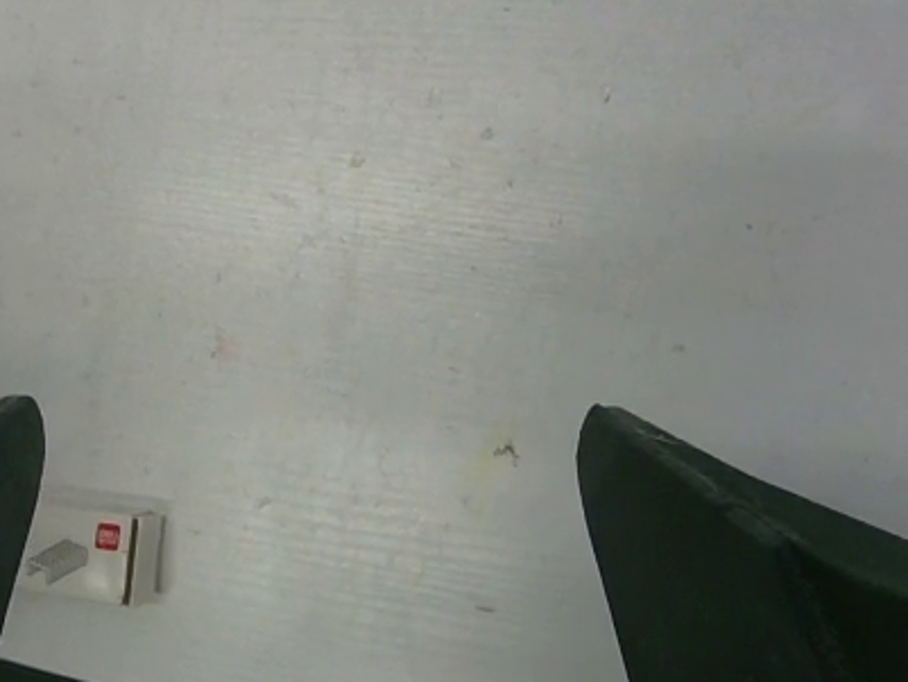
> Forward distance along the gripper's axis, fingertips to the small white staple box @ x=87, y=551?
Around 0.047 meters.
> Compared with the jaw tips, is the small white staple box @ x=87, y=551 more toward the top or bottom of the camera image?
Bottom.
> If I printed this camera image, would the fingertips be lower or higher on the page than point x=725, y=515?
Higher.
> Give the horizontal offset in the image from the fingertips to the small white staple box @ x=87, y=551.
Left: 0.076 meters.
